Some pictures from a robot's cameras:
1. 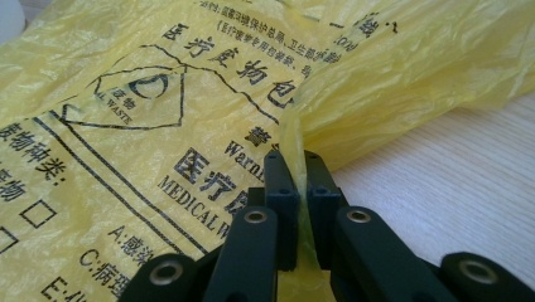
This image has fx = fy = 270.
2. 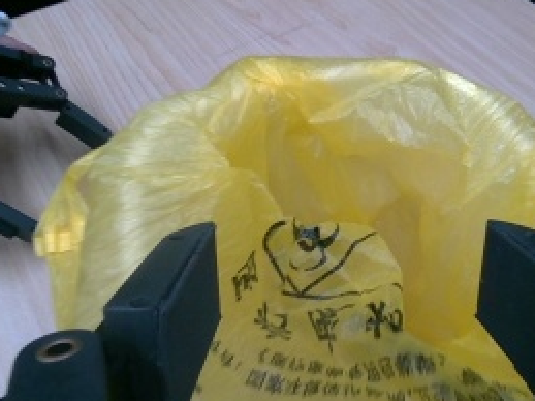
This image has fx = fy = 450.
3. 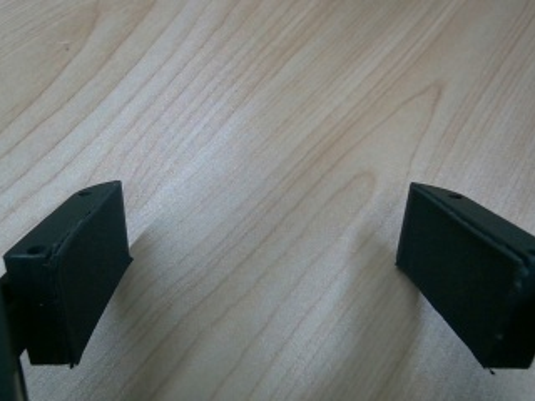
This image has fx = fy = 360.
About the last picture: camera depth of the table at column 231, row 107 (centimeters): 12.7
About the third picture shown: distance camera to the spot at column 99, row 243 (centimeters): 7.4
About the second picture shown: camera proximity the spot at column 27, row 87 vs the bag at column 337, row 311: bag at column 337, row 311
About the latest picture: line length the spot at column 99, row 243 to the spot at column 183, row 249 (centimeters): 3.2
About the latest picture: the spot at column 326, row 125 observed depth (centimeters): 12.6
